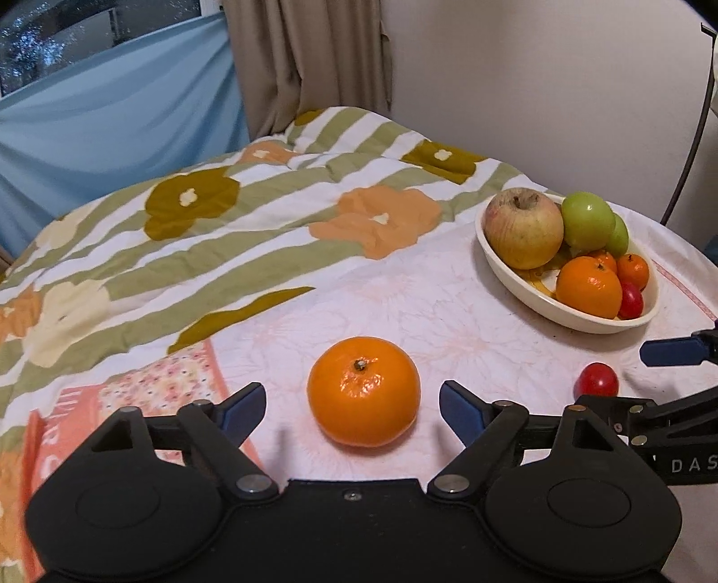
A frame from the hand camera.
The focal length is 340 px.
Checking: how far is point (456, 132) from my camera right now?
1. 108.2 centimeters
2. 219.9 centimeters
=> 1
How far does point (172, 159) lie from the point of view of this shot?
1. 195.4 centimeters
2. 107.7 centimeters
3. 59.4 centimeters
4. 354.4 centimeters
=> 2
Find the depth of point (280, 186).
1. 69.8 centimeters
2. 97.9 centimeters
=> 1
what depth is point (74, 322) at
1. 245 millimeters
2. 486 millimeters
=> 2
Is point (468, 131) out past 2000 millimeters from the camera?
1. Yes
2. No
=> 2
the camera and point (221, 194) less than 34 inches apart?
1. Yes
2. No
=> 1
